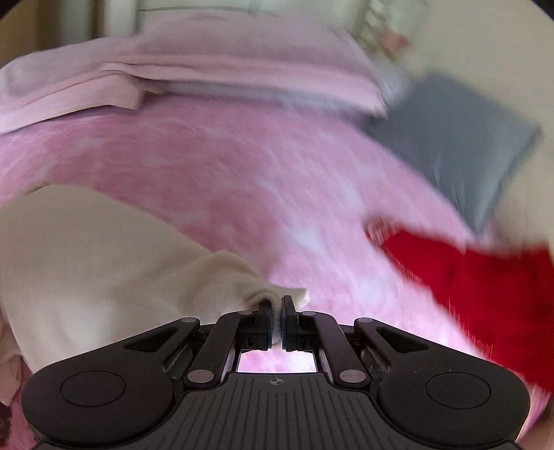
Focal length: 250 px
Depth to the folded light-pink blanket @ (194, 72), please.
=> The folded light-pink blanket @ (194, 72) sits 20.7 in from the camera.
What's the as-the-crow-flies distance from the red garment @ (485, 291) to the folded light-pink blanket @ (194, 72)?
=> As the crow flies, the red garment @ (485, 291) to the folded light-pink blanket @ (194, 72) is 31.4 in.
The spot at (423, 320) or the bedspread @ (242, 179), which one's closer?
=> Comparing how far the bedspread @ (242, 179) and the spot at (423, 320) are from the camera, the nearer is the spot at (423, 320).
